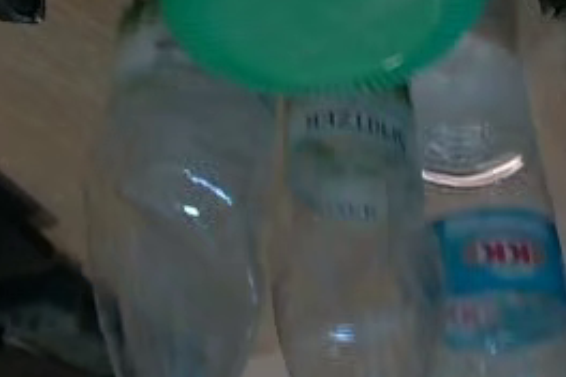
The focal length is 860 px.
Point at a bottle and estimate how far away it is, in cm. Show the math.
Pixel: (354, 296)
Opposite edges: (277, 321), (437, 306)
Size in the image = sqrt((437 - 277)^2 + (321 - 306)^2) = 161 px
Physical size ≈ 5.3 cm
Depth = focal length * physical size / size in the image = 860 * 5.3 / 161 = 28.3 cm
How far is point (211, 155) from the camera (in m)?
0.262
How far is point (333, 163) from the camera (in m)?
0.308
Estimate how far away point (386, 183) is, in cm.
30.1
